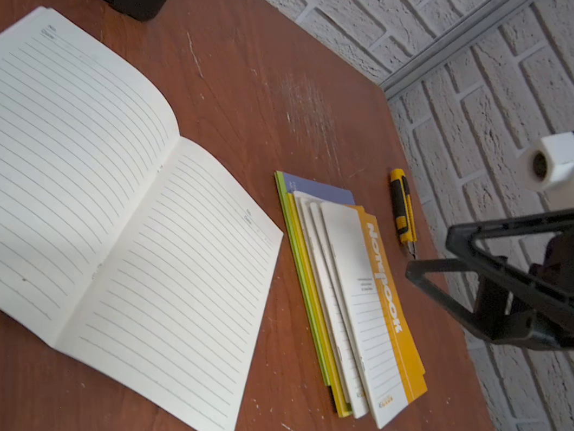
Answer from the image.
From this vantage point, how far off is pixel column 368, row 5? roughly 69.1 centimetres
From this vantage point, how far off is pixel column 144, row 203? roughly 26.4 centimetres
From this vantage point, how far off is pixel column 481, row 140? roughly 74.5 centimetres
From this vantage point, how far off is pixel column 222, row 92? roughly 40.0 centimetres
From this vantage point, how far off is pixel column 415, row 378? roughly 43.4 centimetres
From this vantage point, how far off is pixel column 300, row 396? roughly 31.4 centimetres
